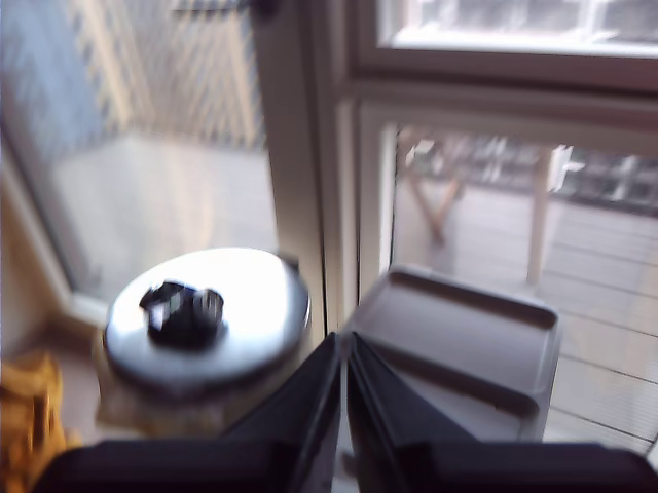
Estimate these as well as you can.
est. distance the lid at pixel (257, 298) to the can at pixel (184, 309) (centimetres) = 12.0
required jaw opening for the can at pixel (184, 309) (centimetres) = 11.8
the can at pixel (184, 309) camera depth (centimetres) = 63.4
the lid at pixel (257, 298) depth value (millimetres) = 720
